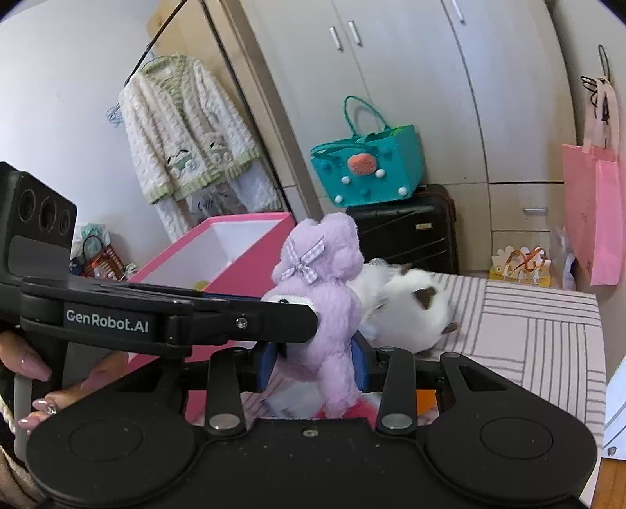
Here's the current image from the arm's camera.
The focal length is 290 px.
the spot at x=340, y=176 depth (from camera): 90.0 centimetres
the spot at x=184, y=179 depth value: 110.5 centimetres
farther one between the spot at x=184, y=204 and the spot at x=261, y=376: The spot at x=184, y=204
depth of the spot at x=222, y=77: 112.5 centimetres
